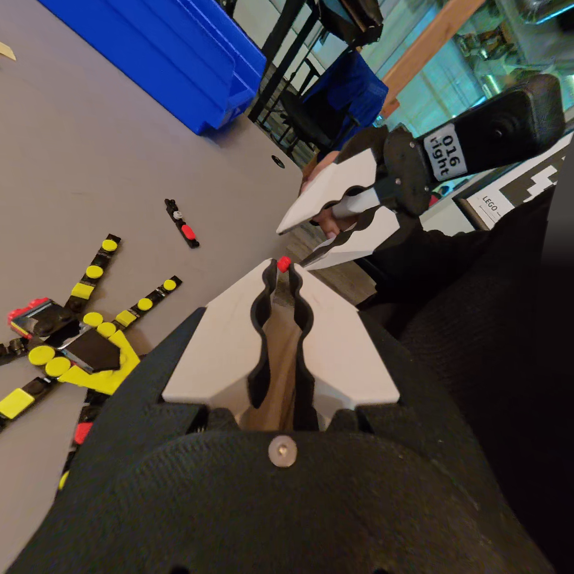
[request] Say the depth of the spot at column 82, row 195. No need to be exact. Reply in plain English.
[reply] The spot at column 82, row 195 lies at roughly 0.18 m from the camera.
[request] What is the distance between the camera and the spot at column 291, row 144? No need to be exact. Reply in plain English.
[reply] The spot at column 291, row 144 is at a depth of 2.17 m.
[request] Between the spot at column 543, row 75 and the spot at column 472, row 164, which is further from where the shot was taken? Reply in plain English.
[reply] Between the spot at column 472, row 164 and the spot at column 543, row 75, the more distant from the lens is the spot at column 472, row 164.
[request] How far into the scene is the spot at column 192, row 329, counting from the camera? No need to be exact. Reply in plain English.
[reply] In this image, the depth of the spot at column 192, row 329 is roughly 0.09 m.
[request] Depth-wise, the spot at column 382, row 311 or the spot at column 547, row 408: which comes first? Reply in plain English.
[reply] The spot at column 382, row 311 and the spot at column 547, row 408 differ in depth, and the closer of them is the spot at column 547, row 408.
[request] distance the spot at column 192, row 329 and the spot at column 382, row 311
No need to be exact. Reply in plain English.
[reply] The spot at column 192, row 329 and the spot at column 382, row 311 are 0.28 m apart.
